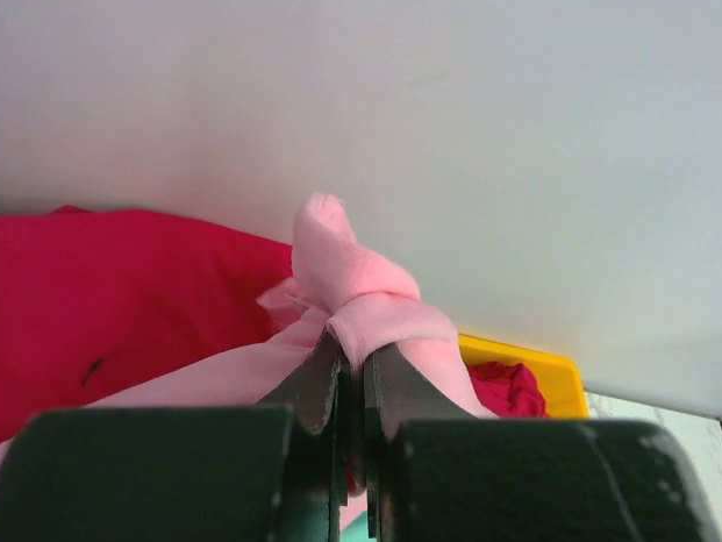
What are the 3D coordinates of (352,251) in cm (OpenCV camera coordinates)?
(-0.2, -0.5, 12.9)

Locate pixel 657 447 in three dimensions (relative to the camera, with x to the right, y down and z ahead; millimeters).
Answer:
(21, 13, 32)

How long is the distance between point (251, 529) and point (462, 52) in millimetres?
215

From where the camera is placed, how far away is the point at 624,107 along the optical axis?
8.98 inches

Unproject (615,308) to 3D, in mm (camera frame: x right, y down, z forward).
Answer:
(250, 37, 442)

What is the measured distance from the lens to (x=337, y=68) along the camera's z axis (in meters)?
0.21

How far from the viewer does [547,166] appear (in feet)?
0.88

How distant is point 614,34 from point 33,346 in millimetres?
334

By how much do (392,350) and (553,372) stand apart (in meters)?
0.52

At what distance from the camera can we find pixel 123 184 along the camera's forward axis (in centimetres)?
28.9

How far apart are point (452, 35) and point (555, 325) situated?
0.37m

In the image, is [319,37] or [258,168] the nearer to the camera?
[319,37]

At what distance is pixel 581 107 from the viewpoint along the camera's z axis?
229mm

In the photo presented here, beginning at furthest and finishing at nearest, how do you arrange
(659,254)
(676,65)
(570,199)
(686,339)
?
(686,339), (659,254), (570,199), (676,65)

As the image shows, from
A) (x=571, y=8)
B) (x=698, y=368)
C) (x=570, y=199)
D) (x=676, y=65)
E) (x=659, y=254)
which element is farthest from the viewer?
(x=698, y=368)

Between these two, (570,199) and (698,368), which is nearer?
(570,199)

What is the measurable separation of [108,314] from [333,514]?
0.863 feet

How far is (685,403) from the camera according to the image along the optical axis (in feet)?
2.49

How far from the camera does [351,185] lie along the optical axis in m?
0.29

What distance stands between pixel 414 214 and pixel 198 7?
0.584 feet

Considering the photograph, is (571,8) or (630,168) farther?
(630,168)

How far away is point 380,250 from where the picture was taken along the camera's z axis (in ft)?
1.17

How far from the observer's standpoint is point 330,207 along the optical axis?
149 mm
